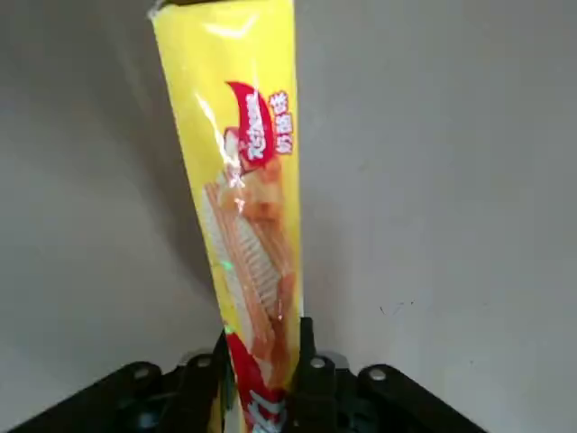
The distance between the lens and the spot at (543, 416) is 20.3 inches.
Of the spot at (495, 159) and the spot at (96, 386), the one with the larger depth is the spot at (495, 159).
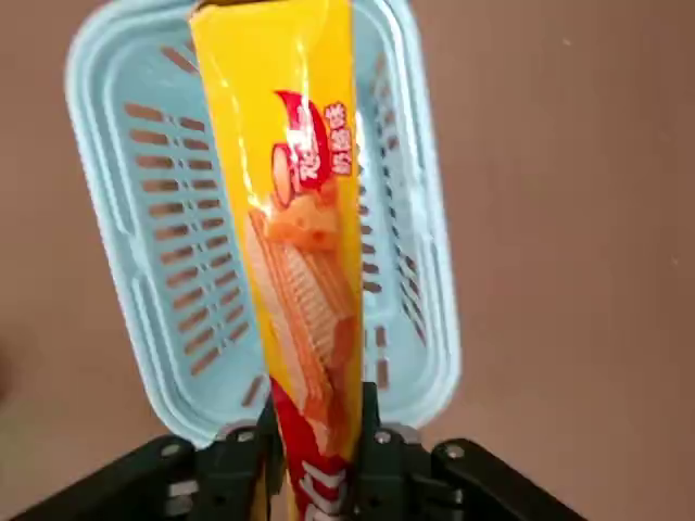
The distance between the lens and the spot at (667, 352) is 18.4 inches.
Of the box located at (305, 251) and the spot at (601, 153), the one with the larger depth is the spot at (601, 153).
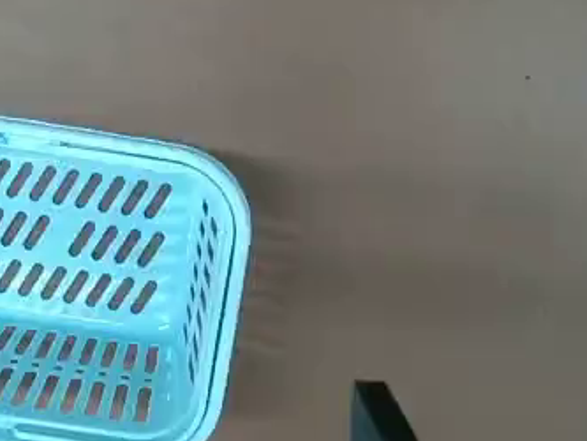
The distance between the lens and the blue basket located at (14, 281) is 24.7 inches.
